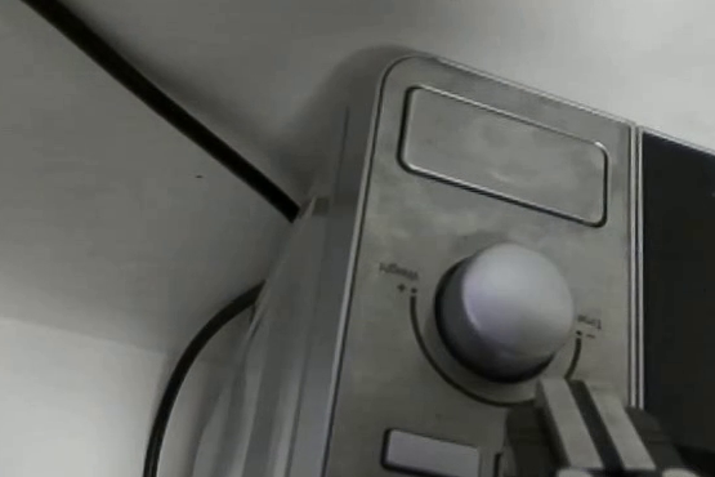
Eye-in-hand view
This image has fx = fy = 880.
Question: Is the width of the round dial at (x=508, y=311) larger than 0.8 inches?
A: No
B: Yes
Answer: B

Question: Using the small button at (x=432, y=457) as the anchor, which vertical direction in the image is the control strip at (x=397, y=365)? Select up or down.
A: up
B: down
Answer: A

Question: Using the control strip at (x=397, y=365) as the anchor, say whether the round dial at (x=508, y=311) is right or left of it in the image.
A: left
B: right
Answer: B

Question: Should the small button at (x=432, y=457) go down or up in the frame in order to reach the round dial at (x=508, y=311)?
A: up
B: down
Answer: A

